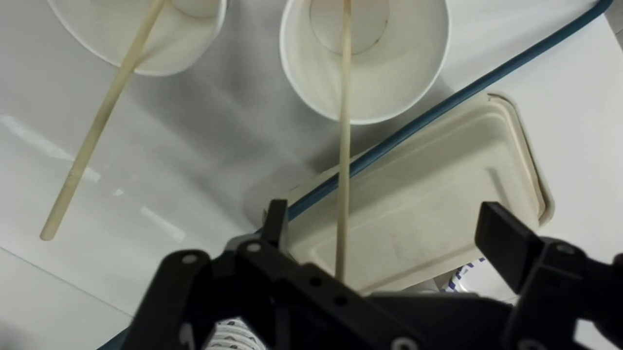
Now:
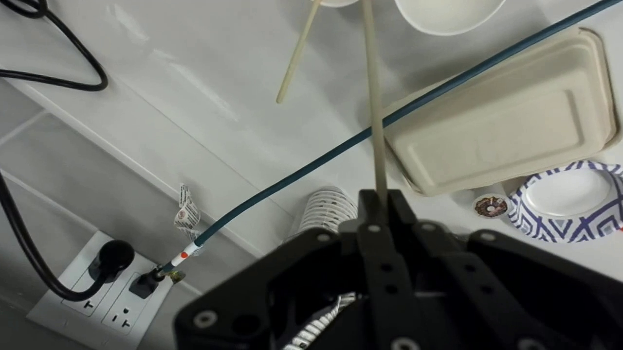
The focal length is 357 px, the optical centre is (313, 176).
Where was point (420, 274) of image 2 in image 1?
on the gripper
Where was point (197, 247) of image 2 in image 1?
out of view
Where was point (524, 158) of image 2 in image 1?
[454, 250]
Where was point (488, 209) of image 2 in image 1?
hidden
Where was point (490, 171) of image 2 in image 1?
[416, 270]
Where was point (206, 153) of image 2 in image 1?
[42, 279]
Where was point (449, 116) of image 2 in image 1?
[356, 210]
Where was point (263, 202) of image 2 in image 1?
hidden
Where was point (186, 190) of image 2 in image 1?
out of view
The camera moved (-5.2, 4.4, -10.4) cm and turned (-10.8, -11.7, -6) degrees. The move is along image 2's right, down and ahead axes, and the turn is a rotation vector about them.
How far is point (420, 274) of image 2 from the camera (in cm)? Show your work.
Same point in image 1: it moves with the camera, so can't triangulate
Estimated depth ≈ 12.1 cm
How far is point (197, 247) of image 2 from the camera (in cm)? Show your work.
Same point in image 1: out of view, so can't triangulate
Estimated depth ≈ 39.1 cm
